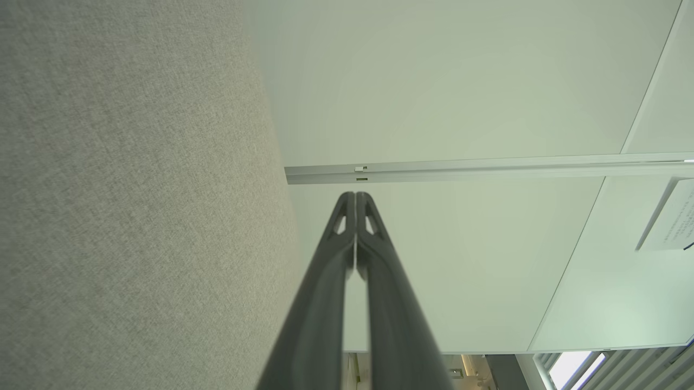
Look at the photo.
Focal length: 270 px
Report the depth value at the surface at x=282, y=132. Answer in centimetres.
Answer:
74.8
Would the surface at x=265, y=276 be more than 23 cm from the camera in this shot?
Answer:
Yes.
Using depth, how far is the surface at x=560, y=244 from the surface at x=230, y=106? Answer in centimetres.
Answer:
101.2
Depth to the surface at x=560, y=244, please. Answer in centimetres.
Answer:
82.4
